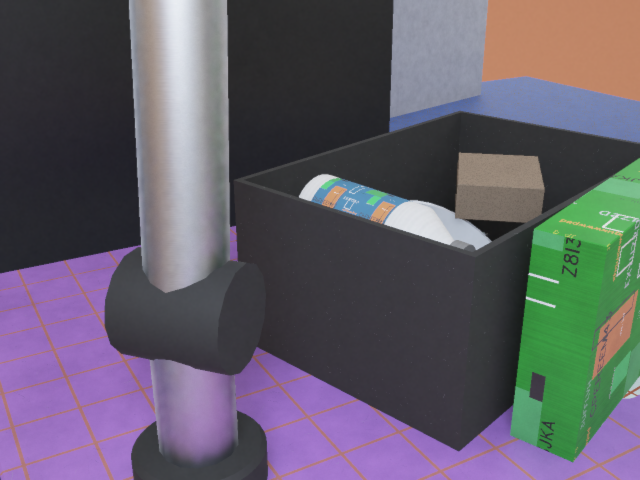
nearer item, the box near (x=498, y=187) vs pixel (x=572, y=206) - Pixel (x=572, y=206)
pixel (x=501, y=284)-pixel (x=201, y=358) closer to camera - Pixel (x=201, y=358)
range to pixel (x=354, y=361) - 647 millimetres
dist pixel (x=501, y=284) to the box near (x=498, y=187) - 204 millimetres
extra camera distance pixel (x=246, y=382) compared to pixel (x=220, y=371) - 202 millimetres
